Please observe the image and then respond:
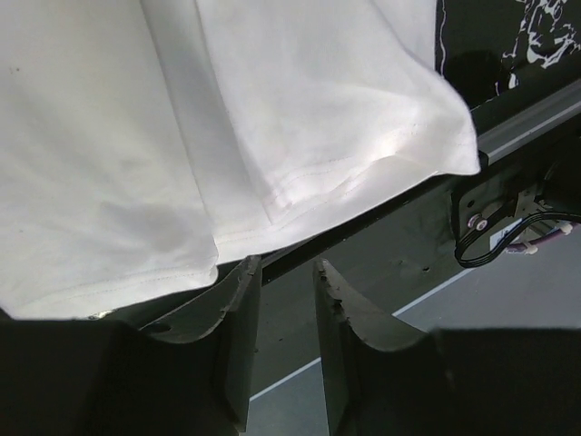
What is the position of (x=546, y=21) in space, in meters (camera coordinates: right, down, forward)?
(0.144, -0.113, 0.198)

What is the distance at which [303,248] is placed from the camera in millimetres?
234

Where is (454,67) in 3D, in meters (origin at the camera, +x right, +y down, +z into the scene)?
(0.089, -0.084, 0.193)

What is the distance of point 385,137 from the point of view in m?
0.181

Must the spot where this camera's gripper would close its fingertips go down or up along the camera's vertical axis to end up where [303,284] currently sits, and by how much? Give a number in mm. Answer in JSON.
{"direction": "down", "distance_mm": 26}

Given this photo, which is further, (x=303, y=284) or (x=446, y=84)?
(x=303, y=284)

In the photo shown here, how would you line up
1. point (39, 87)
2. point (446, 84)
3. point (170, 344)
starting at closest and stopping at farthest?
point (170, 344) < point (39, 87) < point (446, 84)

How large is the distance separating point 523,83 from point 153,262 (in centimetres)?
24.8

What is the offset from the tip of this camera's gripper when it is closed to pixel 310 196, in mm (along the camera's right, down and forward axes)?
(12, -33, 43)

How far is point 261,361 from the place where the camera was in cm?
28.3

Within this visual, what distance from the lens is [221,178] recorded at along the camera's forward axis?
0.178 m

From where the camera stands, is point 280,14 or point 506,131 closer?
point 280,14

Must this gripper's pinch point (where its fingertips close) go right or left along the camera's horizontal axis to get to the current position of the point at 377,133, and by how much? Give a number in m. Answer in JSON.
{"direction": "right", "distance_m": 0.045}

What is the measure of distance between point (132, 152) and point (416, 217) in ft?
0.626

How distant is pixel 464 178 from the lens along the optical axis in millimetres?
249

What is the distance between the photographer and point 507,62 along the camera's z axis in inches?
8.06

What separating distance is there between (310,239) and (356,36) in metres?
0.124

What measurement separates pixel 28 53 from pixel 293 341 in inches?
9.59

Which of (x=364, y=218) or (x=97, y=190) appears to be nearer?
(x=97, y=190)

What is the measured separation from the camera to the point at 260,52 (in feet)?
0.474

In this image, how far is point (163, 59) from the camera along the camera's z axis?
5.44 inches

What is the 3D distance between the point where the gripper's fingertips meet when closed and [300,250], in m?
0.085

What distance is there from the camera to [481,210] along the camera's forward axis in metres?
0.264

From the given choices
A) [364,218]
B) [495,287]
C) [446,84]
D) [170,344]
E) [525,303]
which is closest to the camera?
[170,344]

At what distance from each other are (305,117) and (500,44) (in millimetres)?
126

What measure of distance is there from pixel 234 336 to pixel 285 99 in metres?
0.112

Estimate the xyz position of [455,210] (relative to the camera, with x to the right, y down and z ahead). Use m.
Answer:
(0.120, -0.008, 0.259)
